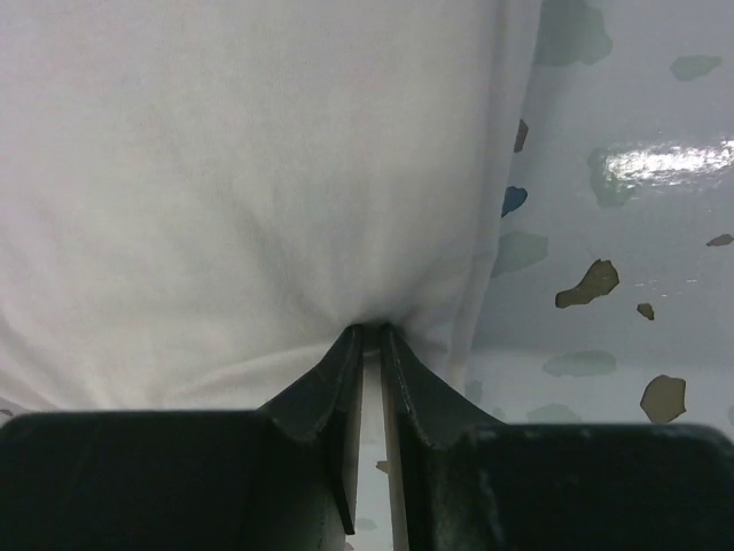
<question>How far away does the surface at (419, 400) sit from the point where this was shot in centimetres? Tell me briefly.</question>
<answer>8.5 cm.</answer>
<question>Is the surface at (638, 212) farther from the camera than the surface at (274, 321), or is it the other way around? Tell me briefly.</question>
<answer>The surface at (274, 321).</answer>
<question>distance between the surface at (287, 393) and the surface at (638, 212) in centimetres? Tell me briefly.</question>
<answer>Best guess: 9.4 cm.</answer>
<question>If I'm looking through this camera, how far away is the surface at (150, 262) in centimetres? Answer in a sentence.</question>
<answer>I'd estimate 15.4 cm.</answer>
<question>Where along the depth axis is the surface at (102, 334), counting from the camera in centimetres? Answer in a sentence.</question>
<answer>It's 16.6 cm away.</answer>
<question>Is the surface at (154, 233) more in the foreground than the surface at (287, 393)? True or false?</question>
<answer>False</answer>
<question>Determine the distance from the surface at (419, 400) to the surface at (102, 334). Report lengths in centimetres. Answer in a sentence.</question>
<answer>I'd say 13.7 cm.</answer>
